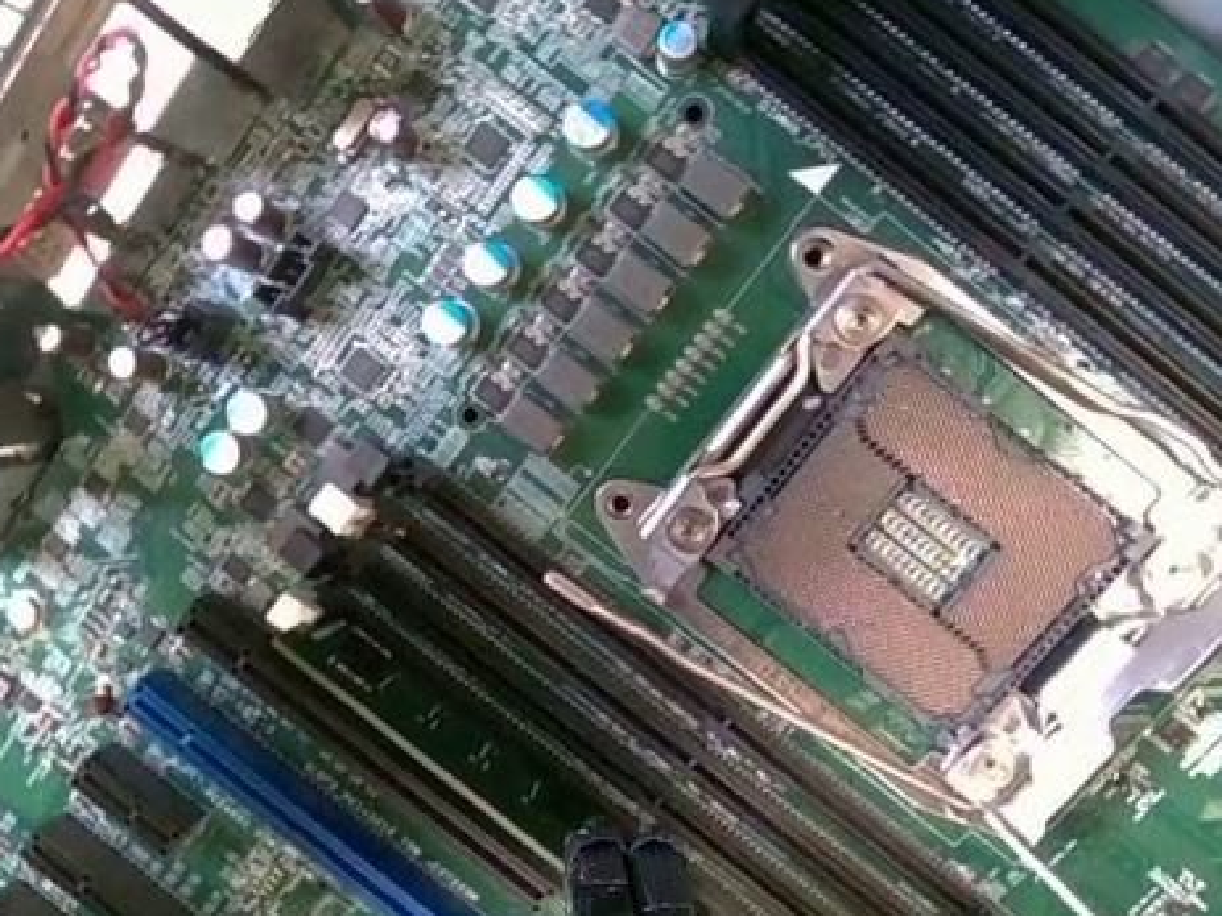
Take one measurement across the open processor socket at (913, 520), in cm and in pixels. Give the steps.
True size ≈ 8.5 cm
Edge pixels: (740, 400), (1156, 689)
Apparent size = √((1156 − 740)² + (689 − 400)²) = 507 px
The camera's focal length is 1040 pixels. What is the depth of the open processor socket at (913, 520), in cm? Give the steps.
Depth = focal length × true size / apparent size = 1040 × 8.5 / 507 = 17.4 cm
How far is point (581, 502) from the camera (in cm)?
19.5
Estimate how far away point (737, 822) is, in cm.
19.9
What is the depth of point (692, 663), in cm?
17.9
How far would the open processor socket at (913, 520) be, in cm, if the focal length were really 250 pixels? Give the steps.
Depth = focal length × true size / apparent size = 250 × 8.5 / 507 = 4.2 cm
